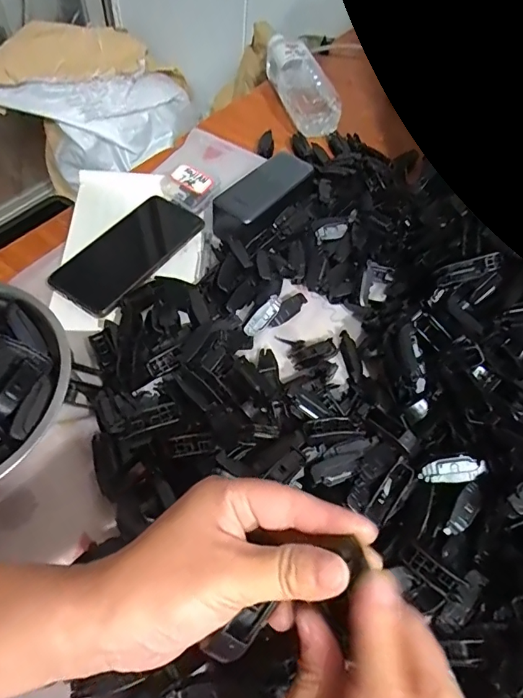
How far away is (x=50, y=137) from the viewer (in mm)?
1048

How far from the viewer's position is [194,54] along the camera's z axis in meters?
1.402

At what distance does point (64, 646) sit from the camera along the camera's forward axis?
190 millimetres

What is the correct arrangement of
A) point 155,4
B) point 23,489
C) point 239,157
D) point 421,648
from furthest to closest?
point 155,4
point 239,157
point 23,489
point 421,648

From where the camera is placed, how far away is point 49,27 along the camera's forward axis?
0.958 meters

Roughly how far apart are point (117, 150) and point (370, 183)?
733 mm

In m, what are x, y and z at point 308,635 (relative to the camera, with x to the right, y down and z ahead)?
(0.020, 0.120, 0.191)

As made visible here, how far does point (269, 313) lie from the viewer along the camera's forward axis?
1.478 feet

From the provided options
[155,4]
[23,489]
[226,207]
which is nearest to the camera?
[23,489]

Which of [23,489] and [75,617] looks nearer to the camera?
[75,617]

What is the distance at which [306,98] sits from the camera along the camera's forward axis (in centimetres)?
60.4

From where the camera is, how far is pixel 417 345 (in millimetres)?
393

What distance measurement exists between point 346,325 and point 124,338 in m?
0.223

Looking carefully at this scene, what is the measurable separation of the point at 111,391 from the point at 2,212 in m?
1.050

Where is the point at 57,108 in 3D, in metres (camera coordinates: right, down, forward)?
(-0.435, -0.513, 0.970)

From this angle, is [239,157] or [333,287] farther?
[239,157]

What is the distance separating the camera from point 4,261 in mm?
483

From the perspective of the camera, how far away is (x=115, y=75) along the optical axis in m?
0.967

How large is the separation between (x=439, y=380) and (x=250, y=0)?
1.031 meters

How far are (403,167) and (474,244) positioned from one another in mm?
166

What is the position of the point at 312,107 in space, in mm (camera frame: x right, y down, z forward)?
(68, -321, 605)

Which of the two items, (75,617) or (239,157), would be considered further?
(239,157)

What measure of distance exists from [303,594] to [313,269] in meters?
0.352
